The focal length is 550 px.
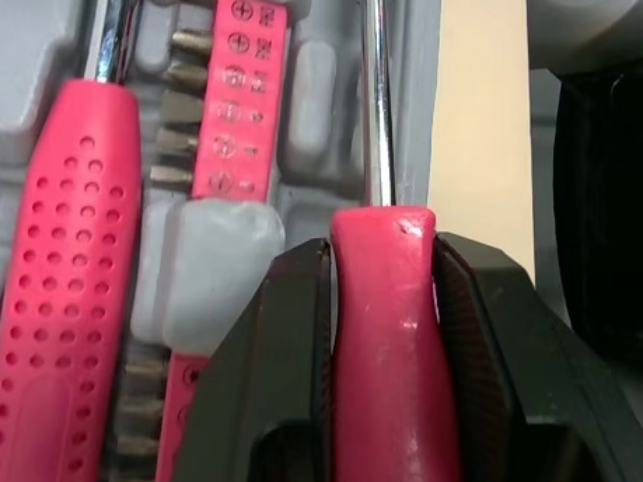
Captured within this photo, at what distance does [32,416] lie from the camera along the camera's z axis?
103 millimetres

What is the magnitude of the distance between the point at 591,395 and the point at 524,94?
124 mm

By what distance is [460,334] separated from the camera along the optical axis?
7.9 centimetres

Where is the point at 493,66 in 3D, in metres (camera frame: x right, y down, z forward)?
(0.052, -0.053, 0.160)

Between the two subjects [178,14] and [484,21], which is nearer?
[178,14]

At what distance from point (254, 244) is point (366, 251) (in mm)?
33

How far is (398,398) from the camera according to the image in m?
0.078

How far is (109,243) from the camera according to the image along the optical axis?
0.110m

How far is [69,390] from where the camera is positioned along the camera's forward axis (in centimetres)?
10.5

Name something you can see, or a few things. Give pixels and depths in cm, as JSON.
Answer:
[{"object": "pink bit strip", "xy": [238, 93], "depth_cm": 11.7}, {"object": "bit driver", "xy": [376, 334], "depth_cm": 8.2}]

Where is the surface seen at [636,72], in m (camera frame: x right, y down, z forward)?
(0.151, -0.081, 0.250)

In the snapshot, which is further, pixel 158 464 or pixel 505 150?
pixel 505 150

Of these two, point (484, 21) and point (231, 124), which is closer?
point (231, 124)

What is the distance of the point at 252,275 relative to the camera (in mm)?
113

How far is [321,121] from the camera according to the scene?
12.2 centimetres

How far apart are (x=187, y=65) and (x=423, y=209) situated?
63 mm

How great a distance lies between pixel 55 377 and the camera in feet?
0.342

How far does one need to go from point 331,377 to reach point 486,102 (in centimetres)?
10.7
